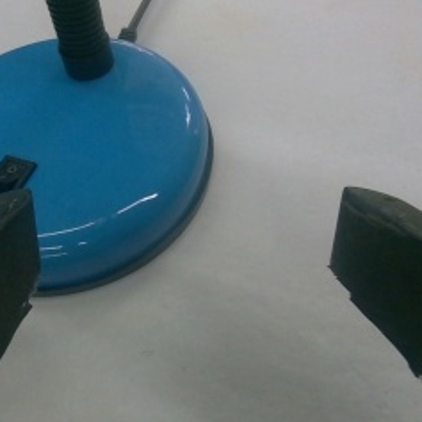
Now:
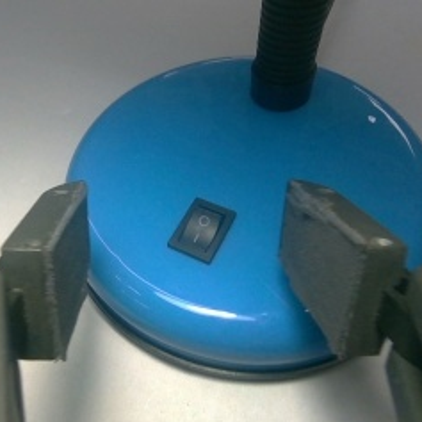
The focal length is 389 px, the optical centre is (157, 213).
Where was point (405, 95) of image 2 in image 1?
[213, 62]
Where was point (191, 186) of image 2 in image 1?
[4, 147]
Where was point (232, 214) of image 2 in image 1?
[33, 164]
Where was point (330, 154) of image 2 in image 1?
[122, 109]
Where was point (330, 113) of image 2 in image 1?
[127, 78]
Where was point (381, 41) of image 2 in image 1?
[201, 20]
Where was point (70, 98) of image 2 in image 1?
out of view
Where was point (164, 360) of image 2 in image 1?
out of view
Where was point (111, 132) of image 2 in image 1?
out of view
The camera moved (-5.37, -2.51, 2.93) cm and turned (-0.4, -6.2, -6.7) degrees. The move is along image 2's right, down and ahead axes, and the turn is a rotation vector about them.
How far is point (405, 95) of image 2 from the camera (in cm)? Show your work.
In image 1: (213, 62)
Lens distortion: small
Corrected for the turn = (213, 62) rotated by (0.4, 6.2, 6.7) degrees = (275, 65)
Parallax in x = 275 - 405 = -130 px
Pixels from centre = 275 - 157 = 118 px
Depth = (focal length * move right - pixels from centre * move ahead) / parallax = (389 * (-5.37) - 118 * 2.93) / (-130) = (-2088.93 - 345.74) / (-130) = -2434.67 / (-130) = 18.7 cm
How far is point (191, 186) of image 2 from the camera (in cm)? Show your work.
In image 1: (4, 147)
Lens distortion: small
Corrected for the turn = (4, 147) rotated by (0.4, 6.2, 6.7) degrees = (59, 132)
Parallax in x = 59 - 191 = -132 px
Pixels from centre = 59 - 157 = -98 px
Depth = (focal length * move right - pixels from centre * move ahead) / parallax = (389 * (-5.37) - (-98) * 2.93) / (-132) = (-2088.93 - (-287.14)) / (-132) = -1801.79 / (-132) = 13.6 cm
